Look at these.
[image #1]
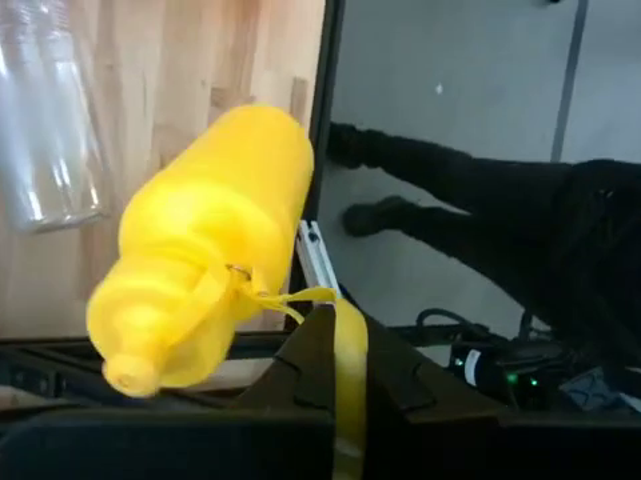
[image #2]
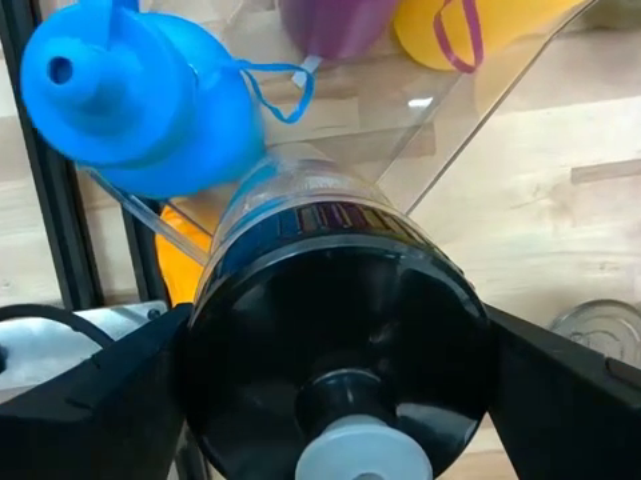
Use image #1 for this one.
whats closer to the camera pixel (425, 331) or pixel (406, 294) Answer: Of pixel (425, 331) and pixel (406, 294), the shallower in depth is pixel (425, 331).
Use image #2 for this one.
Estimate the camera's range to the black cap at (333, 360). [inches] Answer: The image puts the black cap at (333, 360) at a depth of 3.2 inches.
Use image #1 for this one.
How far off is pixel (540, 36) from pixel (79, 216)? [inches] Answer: distance from pixel (79, 216) to pixel (540, 36) is roughly 85.0 inches
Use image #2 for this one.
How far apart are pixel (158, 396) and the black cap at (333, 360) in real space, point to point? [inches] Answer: Measured in 3D, the distance from pixel (158, 396) to the black cap at (333, 360) is 1.3 inches.
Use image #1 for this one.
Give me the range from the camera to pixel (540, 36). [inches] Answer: By my estimate, pixel (540, 36) is 76.1 inches from the camera.
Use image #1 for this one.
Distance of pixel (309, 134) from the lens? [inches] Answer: Along the camera's viewing axis, pixel (309, 134) is 16.0 inches out.
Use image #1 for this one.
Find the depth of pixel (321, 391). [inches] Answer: The distance between the lens and pixel (321, 391) is 2.6 inches.
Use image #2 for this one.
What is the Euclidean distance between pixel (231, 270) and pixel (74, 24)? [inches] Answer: Straight-line distance, pixel (231, 270) to pixel (74, 24): 3.1 inches.
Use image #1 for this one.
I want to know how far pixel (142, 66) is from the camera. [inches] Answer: The distance between the lens and pixel (142, 66) is 12.8 inches.
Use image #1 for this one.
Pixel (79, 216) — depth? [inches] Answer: The depth of pixel (79, 216) is 12.5 inches.
